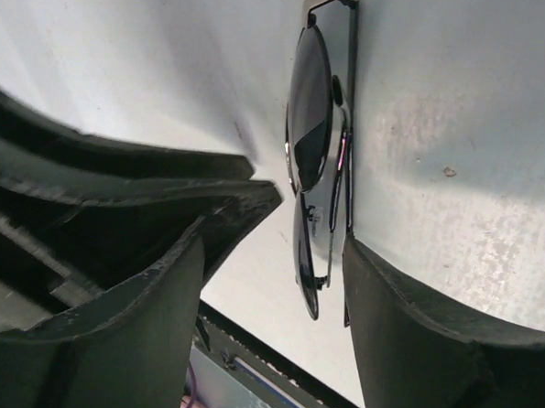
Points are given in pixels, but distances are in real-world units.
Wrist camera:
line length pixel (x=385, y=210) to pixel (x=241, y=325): 0.261 m.
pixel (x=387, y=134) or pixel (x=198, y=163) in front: Pixel (x=387, y=134).
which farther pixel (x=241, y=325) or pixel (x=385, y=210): Pixel (x=241, y=325).
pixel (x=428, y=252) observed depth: 0.165 m.
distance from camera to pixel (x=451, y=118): 0.123 m.
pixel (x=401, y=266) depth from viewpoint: 0.181 m.
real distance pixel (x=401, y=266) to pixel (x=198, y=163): 0.106 m.
